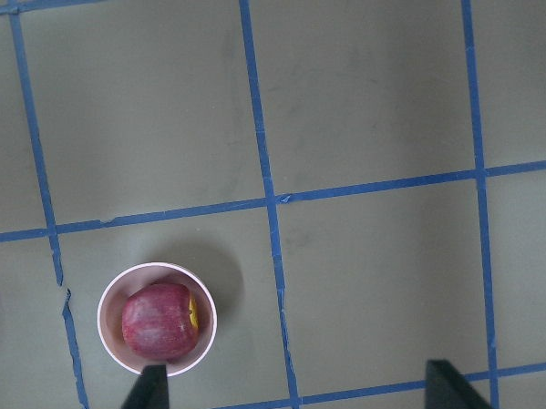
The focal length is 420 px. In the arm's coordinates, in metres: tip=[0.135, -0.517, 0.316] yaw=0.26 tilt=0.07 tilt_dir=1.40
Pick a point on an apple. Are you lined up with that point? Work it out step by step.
Apple: at (160, 322)
Going straight down, the gripper lands at: (268, 258)
Error right in the picture: about -0.111 m
Error up in the picture: about -0.054 m
Picture right, in the arm's axes = (cos(yaw), sin(yaw)) = (cos(0.26), sin(0.26)) = (0.966, 0.257)
Picture up, in the arm's axes = (-sin(yaw), cos(yaw)) = (-0.257, 0.966)
Move = error right * picture right + error up * picture up = -0.111 * (0.966, 0.257) + (-0.054) * (-0.257, 0.966) = (-0.093, -0.081) m
Target = tip + move = (0.135, -0.517) + (-0.093, -0.081) = (0.042, -0.598) m
Distance to move = sqrt((-0.093)^2 + (-0.081)^2) = 0.123 m
Lined up (within 0.02 m)? 0.123 >= 0.02, so no
